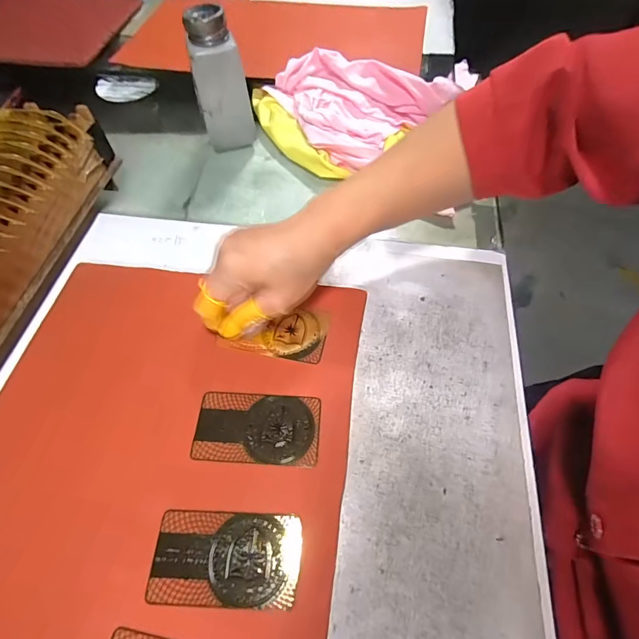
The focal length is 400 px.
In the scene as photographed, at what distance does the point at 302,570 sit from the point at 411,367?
0.514 feet

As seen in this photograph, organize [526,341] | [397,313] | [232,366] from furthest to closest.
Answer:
[526,341]
[397,313]
[232,366]

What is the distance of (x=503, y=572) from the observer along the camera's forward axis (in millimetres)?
236

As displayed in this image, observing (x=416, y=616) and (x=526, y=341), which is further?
(x=526, y=341)

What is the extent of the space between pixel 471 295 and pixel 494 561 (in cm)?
19.7

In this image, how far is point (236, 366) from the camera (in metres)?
0.301

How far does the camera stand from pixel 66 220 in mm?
369

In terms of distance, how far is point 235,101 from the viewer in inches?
16.67

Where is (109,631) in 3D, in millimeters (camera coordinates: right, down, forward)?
(-115, 171, 218)

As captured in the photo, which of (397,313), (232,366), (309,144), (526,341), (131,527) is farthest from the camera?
(526,341)

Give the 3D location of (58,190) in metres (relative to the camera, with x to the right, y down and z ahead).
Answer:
(-0.237, -0.117, 0.361)

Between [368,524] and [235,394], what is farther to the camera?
[235,394]

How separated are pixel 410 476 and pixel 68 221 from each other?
370 mm

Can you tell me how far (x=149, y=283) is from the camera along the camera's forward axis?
13.95 inches

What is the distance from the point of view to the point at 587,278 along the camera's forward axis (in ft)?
3.948

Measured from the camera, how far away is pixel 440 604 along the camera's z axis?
22.9 cm

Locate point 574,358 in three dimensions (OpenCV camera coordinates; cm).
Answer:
(82.8, 12.6, 128.6)

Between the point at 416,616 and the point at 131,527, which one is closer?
the point at 416,616

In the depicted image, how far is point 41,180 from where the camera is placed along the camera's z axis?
0.343m

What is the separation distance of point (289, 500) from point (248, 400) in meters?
0.074

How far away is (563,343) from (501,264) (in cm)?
113.2

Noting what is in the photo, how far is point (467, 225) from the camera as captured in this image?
15.43 inches
